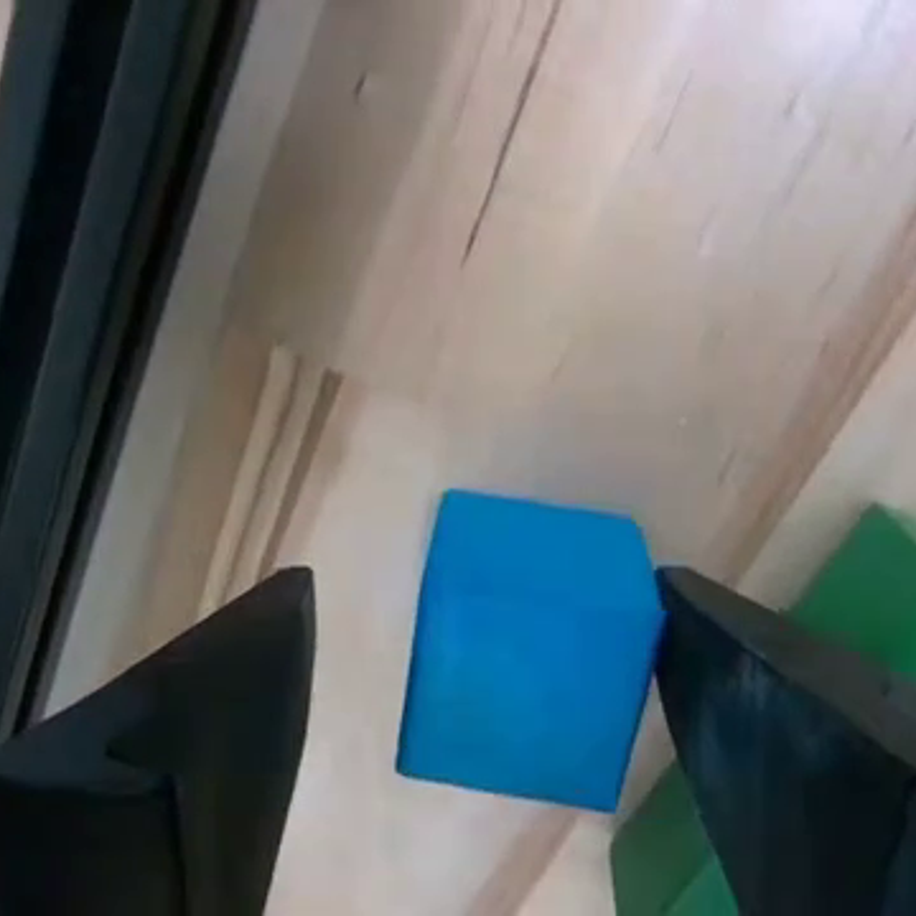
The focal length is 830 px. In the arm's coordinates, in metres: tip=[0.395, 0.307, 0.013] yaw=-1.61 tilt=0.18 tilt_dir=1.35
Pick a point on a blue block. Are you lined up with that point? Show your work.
Blue block: pixel (527, 647)
Spot straight below the gripper: (494, 608)
Gap right in the image ≈ 0.005 m
Gap up in the image ≈ 0.002 m
Image right, in the arm's axes = (cos(yaw), sin(yaw)) = (cos(-1.61), sin(-1.61)) = (-0.039, -0.999)
Image up, in the arm's axes = (-sin(yaw), cos(yaw)) = (0.999, -0.039)
Move = gap right × image right + gap up × image up = 0.005 × (-0.039, -0.999) + 0.002 × (0.999, -0.039) = (0.002, -0.005) m
Target = tip + move = (0.395, 0.307) + (0.002, -0.005) = (0.397, 0.302) m
Distance to move = √(0.002² + (-0.005)²) = 0.005 m
Lined up (within 0.02 m)? 0.005 < 0.02, so yes
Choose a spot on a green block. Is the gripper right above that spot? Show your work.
Green block: pixel (909, 599)
Spot straight below the gripper: (494, 608)
Gap right in the image ≈ 0.052 m
Gap up in the image ≈ 0.004 m
Image right, in the arm's axes = (cos(yaw), sin(yaw)) = (cos(-1.61), sin(-1.61)) = (-0.039, -0.999)
Image up, in the arm's axes = (-sin(yaw), cos(yaw)) = (0.999, -0.039)
Move = gap right × image right + gap up × image up = 0.052 × (-0.039, -0.999) + 0.004 × (0.999, -0.039) = (0.002, -0.052) m
Target = tip + move = (0.395, 0.307) + (0.002, -0.052) = (0.397, 0.255) m
Distance to move = √(0.002² + (-0.052)²) = 0.052 m
Lined up (within 0.02 m)? 0.052 ≥ 0.02, so no
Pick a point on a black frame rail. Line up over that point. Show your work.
Black frame rail: pixel (85, 334)
Spot straight below the gripper: (494, 608)
Gap right in the image ≈ -0.059 m
Gap up in the image ≈ 0.034 m
Image right, in the arm's axes = (cos(yaw), sin(yaw)) = (cos(-1.61), sin(-1.61)) = (-0.039, -0.999)
Image up, in the arm's axes = (-sin(yaw), cos(yaw)) = (0.999, -0.039)
Move = gap right × image right + gap up × image up = -0.059 × (-0.039, -0.999) + 0.034 × (0.999, -0.039) = (0.036, 0.058) m
Target = tip + move = (0.395, 0.307) + (0.036, 0.058) = (0.431, 0.365) m
Distance to move = √(0.036² + 0.058²) = 0.068 m
Lined up before moving (within 0.02 m)? 0.068 ≥ 0.02, so no
